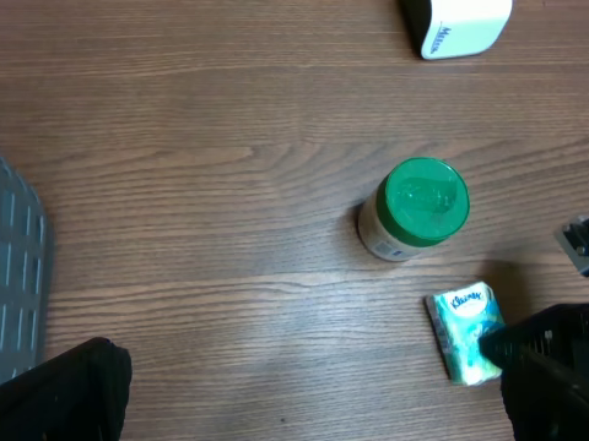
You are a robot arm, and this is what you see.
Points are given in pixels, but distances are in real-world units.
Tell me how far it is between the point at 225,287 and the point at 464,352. 20.3 cm.
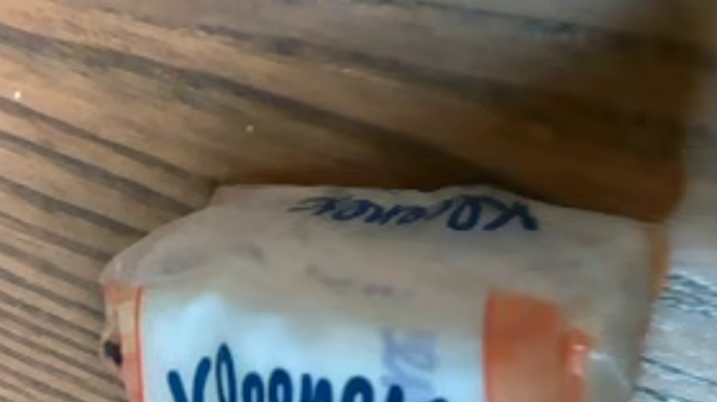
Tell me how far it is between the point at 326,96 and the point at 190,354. 3.2 cm.
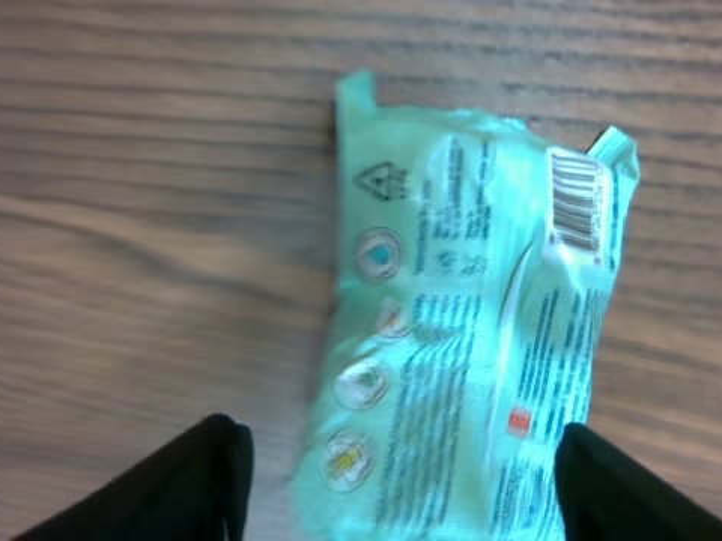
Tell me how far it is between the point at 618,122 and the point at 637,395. 8.3 cm.
